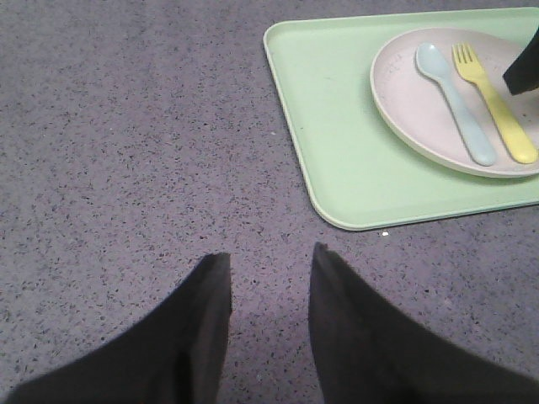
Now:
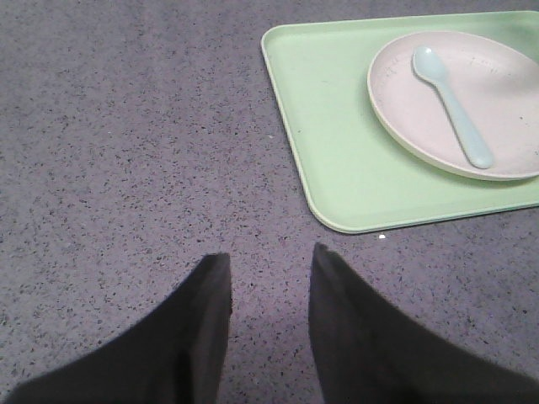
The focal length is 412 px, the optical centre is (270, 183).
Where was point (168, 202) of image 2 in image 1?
[171, 199]
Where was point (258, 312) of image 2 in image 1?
[261, 309]
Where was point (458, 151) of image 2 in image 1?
[461, 148]
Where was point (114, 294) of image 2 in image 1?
[116, 290]
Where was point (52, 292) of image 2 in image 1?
[55, 288]
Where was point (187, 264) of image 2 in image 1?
[190, 261]
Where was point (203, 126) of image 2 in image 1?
[205, 123]
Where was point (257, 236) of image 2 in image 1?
[260, 232]
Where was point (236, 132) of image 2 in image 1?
[238, 129]
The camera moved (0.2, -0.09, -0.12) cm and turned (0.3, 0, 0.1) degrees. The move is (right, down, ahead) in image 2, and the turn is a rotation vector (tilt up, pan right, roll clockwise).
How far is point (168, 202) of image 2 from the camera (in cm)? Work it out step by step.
In image 1: (171, 199)
Lens distortion: small
With the camera's turn undone = (171, 199) rotated by (-0.3, 0, -0.1) degrees = (171, 201)
Parallax in x = 171 - 168 = 3 px, too small to triangulate
Depth ≈ 33.7 cm
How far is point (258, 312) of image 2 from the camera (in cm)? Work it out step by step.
In image 1: (261, 309)
Lens distortion: small
With the camera's turn undone = (261, 309) rotated by (-0.3, 0, -0.1) degrees = (261, 311)
Parallax in x = 261 - 258 = 3 px, too small to triangulate
Depth ≈ 29.0 cm
